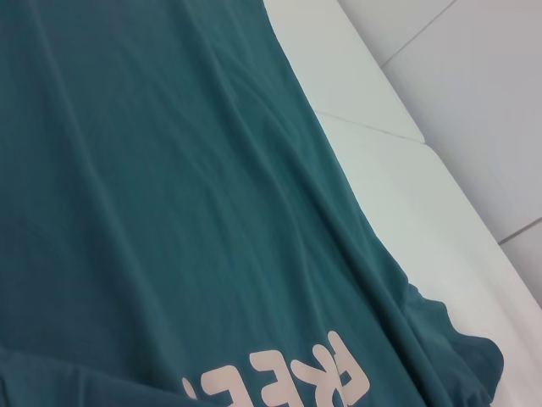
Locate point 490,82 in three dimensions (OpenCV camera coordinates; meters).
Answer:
(0.371, -0.205, 0.860)

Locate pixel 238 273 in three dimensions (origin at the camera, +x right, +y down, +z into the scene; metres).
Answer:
(-0.018, 0.045, 0.349)

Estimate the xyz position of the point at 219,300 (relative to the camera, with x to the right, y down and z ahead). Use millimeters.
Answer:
(-29, 58, 322)

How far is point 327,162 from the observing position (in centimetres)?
54.4

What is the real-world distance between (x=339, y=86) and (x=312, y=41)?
0.090 metres

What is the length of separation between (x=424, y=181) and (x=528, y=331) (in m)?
0.243

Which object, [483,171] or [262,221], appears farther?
[483,171]

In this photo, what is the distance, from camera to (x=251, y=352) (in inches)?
12.40

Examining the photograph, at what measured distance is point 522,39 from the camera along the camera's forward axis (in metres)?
0.828

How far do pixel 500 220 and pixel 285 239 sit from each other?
1.902ft

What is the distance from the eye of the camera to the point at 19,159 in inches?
11.02

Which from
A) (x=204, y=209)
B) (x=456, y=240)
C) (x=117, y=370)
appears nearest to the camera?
(x=117, y=370)

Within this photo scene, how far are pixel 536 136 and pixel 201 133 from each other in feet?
2.046

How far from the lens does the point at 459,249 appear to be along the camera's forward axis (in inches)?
27.16

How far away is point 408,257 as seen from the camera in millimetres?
562

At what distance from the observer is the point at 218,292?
325 mm

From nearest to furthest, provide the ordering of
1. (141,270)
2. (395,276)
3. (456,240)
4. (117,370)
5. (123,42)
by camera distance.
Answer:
(117,370)
(141,270)
(123,42)
(395,276)
(456,240)

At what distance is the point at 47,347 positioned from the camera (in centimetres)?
23.1

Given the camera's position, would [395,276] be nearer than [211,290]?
No

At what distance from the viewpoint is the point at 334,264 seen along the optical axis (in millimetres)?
440

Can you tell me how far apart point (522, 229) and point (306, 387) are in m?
0.638

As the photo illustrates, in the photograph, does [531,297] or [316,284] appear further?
[531,297]

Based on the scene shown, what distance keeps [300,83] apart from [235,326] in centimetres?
39.7
